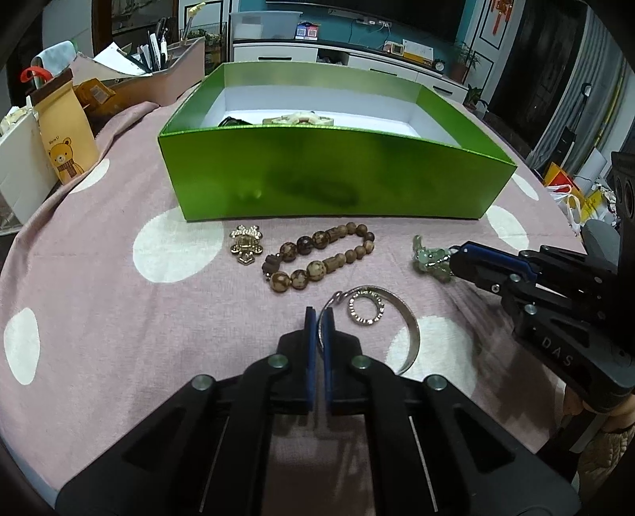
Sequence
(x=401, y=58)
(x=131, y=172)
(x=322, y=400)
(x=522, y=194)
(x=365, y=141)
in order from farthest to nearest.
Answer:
(x=401, y=58)
(x=522, y=194)
(x=131, y=172)
(x=365, y=141)
(x=322, y=400)

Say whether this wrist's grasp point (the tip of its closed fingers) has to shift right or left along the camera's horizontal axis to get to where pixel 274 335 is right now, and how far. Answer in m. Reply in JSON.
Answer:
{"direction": "left", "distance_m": 0.023}

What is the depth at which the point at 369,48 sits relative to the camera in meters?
1.411

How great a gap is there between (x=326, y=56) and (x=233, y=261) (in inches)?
76.40

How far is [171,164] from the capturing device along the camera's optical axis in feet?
0.394

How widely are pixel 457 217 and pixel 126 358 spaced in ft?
0.941

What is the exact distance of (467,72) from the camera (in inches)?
61.84

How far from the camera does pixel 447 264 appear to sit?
158 millimetres

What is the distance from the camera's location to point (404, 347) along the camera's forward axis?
0.131 metres

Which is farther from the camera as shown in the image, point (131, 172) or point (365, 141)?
point (131, 172)

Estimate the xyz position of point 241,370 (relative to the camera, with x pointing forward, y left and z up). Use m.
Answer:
(0.112, 0.040, -0.062)

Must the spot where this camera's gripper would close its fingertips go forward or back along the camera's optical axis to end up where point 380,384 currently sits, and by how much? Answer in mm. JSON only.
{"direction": "back", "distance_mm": 63}

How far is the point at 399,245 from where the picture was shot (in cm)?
17.6

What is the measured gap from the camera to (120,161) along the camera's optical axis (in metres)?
0.199

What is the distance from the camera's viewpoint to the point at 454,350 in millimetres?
132

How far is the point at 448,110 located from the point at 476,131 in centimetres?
5.8

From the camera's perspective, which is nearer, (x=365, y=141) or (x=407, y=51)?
(x=365, y=141)

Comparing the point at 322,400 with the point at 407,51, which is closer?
the point at 322,400

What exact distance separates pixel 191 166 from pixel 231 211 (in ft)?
0.149

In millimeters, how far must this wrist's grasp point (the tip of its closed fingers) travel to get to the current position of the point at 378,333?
38

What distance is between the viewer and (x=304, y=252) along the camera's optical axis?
6.20 inches

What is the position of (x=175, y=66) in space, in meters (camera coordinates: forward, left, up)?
(0.258, 0.231, 0.302)

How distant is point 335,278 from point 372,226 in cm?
5.6

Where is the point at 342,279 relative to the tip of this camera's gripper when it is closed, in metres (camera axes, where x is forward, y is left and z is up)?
(0.023, -0.016, 0.017)

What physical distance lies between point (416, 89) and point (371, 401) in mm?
370

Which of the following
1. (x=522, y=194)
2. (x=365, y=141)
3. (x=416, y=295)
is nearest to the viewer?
(x=365, y=141)

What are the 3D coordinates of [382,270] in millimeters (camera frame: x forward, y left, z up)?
(161, -44, -13)
